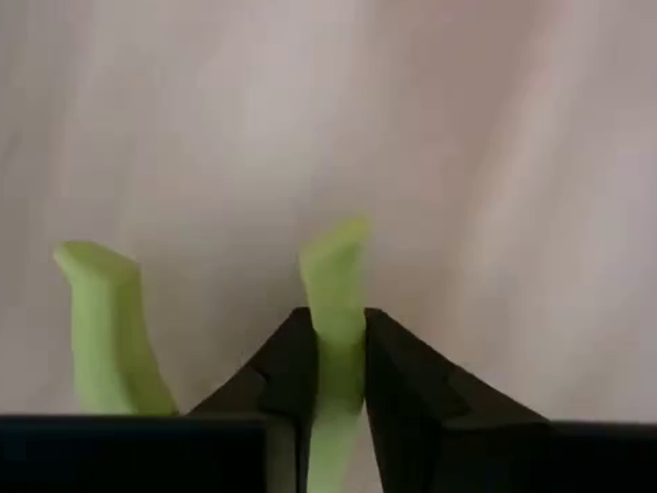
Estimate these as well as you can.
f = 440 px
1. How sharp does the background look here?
The background is very blurry, with only soft, pale streaks visible.
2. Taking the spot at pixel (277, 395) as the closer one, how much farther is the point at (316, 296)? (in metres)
0.047 m
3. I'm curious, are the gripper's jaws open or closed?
Nearly closed, with a narrow gap
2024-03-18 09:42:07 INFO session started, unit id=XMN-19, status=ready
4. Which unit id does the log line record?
XMN-19
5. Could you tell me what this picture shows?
Two long yellow-green pieces are seen against a blurry, pale pinkish-grey surface, with dark gripper parts along the bottom edge.
